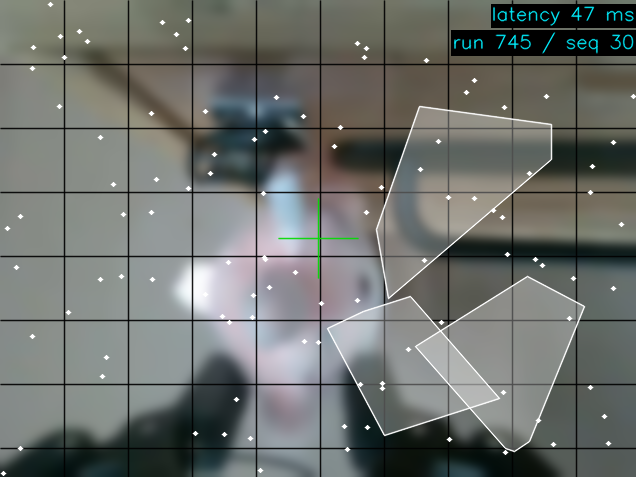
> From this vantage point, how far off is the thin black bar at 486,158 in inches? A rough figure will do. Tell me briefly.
The thin black bar at 486,158 sits about 5 inches away.
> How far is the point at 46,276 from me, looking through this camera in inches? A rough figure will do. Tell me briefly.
About 16 inches.
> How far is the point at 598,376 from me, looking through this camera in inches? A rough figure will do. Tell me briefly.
Estimated at 14 inches.
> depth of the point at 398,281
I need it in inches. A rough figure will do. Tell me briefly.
15 inches.
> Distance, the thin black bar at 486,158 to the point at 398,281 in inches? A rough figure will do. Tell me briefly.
Around 10 inches.
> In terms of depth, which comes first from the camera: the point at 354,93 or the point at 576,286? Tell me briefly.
The point at 354,93 is in front.
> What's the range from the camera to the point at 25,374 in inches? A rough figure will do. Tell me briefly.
Close to 16 inches.
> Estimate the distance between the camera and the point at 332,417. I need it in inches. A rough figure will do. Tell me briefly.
14 inches.
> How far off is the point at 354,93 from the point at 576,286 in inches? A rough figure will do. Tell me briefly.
roughly 14 inches
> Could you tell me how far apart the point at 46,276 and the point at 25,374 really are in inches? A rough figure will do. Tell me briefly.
That's roughly 4 inches.
